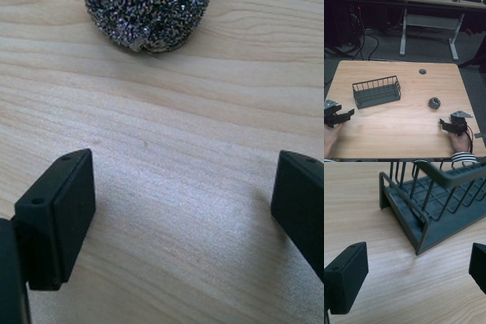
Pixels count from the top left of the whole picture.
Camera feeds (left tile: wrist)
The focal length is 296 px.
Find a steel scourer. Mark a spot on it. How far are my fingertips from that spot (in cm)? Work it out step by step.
Where the fingertips would meet: at (183, 183), depth ~ 11.2 cm
Steel scourer: at (149, 19), depth ~ 12.0 cm
Forward = object depth - fingertip depth = 12.0 - 11.2 = 0.8 cm
Right of the fingertips ~ -1.3 cm
Down from the fingertips ~ -6.6 cm
Distance = sqrt(forward**2 + right**2 + down**2) = sqrt(0.8**2 + (-1.3)**2 + (-6.6)**2) = 6.8 cm
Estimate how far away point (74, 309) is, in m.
0.090
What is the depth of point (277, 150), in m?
0.118
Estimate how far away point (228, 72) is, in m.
0.137
